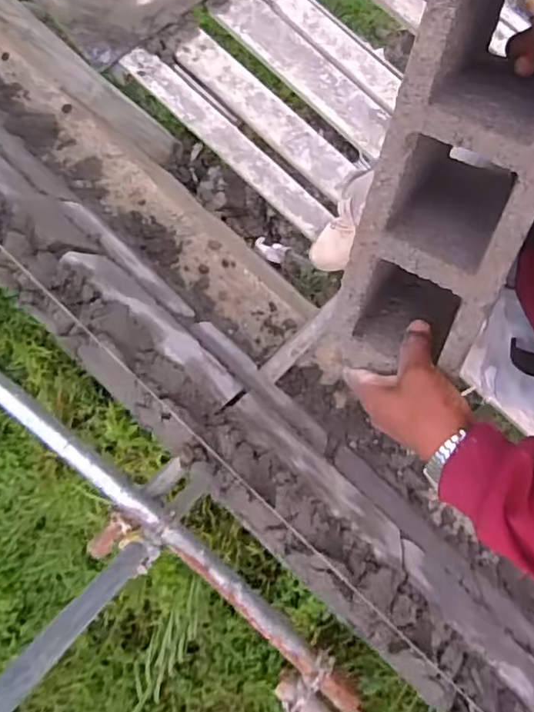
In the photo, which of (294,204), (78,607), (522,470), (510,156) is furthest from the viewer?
(294,204)

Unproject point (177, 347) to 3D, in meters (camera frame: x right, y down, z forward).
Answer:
(-0.162, -0.033, 1.214)

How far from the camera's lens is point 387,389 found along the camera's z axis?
0.522 metres

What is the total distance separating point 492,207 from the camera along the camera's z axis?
19.41 inches

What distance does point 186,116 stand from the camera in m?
1.487

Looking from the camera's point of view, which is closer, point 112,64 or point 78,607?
point 78,607

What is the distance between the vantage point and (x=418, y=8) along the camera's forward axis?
4.408ft

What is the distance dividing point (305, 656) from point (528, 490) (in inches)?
49.68

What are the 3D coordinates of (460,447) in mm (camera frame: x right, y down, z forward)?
(151, 66, 462)

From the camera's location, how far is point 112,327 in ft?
3.706

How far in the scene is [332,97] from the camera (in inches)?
56.45

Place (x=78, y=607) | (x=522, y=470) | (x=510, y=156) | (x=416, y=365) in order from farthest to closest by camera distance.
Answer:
(x=78, y=607) > (x=416, y=365) > (x=522, y=470) > (x=510, y=156)

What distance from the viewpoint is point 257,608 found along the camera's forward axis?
1.599 metres

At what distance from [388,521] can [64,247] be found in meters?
0.868

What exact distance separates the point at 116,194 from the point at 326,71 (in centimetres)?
67.3

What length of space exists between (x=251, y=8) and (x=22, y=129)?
2.462ft

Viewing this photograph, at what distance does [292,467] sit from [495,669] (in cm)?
48.5

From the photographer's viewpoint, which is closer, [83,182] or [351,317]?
[351,317]

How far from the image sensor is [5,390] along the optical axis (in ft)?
5.376

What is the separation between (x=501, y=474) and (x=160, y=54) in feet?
4.733

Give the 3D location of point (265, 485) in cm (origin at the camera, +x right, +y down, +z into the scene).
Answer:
(1.1, 20.1, 110.1)

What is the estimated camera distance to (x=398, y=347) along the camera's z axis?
1.779 feet

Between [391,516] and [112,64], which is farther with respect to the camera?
[112,64]
